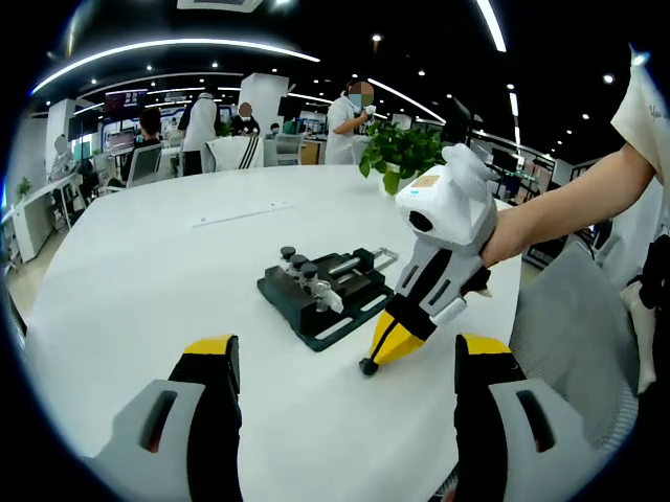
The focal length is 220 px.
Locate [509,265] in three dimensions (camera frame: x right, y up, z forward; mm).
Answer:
(445, -60, 468)

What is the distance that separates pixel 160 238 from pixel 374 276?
43.3cm

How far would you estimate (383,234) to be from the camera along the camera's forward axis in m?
0.510

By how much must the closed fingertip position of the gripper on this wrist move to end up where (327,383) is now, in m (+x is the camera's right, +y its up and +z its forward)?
(-0.018, -0.076, 0.066)

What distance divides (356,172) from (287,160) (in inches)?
72.58

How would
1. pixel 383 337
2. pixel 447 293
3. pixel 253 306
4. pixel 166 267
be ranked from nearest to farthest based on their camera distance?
pixel 447 293 → pixel 383 337 → pixel 253 306 → pixel 166 267

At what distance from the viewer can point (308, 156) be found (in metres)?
4.192

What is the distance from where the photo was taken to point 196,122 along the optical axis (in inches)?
58.23

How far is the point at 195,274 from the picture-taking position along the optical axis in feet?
0.937

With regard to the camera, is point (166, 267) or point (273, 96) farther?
point (273, 96)

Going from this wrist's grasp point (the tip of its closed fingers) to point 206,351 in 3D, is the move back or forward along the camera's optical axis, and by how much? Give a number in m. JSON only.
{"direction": "back", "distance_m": 0.039}

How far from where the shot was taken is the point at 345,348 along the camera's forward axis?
0.732 ft

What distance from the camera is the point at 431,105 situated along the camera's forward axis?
448.1 centimetres

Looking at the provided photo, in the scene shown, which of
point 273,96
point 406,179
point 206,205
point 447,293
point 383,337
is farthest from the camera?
point 273,96

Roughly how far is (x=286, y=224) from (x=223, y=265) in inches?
7.89

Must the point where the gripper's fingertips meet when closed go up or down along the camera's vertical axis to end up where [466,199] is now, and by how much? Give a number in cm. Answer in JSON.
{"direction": "up", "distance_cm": 9.2}

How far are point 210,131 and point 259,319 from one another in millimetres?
2115

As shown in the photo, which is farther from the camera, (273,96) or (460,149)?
(273,96)

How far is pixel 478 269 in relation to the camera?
16.2 cm

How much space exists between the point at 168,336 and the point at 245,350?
101 mm

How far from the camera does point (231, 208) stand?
1.725 feet

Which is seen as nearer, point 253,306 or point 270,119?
point 253,306

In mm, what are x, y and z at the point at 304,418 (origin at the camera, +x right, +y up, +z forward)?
(-33, -151, 144)

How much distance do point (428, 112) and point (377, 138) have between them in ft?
17.400

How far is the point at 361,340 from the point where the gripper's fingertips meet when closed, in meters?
0.134

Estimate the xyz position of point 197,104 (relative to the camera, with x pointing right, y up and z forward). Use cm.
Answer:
(-132.4, 126.7, 140.2)

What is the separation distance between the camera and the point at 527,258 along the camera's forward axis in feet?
6.957
